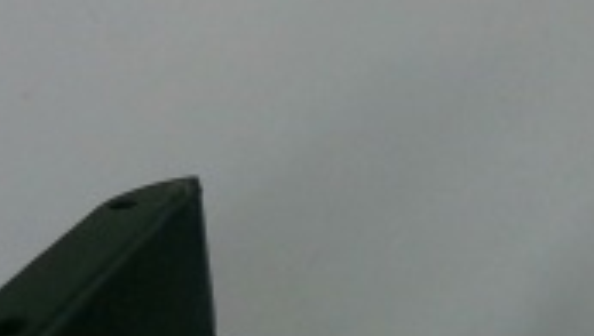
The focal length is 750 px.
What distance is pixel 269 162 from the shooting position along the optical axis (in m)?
0.20

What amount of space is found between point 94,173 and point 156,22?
5.7 cm

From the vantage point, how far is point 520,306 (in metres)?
0.17

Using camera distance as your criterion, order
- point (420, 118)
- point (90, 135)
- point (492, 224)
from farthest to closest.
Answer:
1. point (90, 135)
2. point (420, 118)
3. point (492, 224)

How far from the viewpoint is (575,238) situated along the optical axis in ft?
0.56

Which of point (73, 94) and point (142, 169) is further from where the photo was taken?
point (73, 94)

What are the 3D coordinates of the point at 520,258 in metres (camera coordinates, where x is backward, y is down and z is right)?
(-0.172, 0.022, 0.053)

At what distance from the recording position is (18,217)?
0.21m

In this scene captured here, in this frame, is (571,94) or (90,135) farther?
(90,135)

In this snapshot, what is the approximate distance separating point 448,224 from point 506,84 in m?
0.05

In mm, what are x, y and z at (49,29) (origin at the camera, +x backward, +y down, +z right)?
(-254, -44, -75)

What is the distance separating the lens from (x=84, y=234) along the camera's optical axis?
0.09 m

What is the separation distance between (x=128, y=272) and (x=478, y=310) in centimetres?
10.7

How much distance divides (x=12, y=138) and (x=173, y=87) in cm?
4.6

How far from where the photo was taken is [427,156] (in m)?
0.20

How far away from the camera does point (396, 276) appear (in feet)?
0.58

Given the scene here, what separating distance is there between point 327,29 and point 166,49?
0.05m

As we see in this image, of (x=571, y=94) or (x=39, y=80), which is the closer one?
(x=571, y=94)

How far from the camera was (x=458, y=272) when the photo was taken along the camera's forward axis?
174 millimetres

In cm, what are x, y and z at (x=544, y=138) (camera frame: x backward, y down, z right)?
(-19.0, -0.8, 6.5)

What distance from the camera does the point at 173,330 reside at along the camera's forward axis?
0.289 ft

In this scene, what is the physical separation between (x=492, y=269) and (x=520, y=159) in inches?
1.30

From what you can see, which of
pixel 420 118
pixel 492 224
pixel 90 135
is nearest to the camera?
pixel 492 224
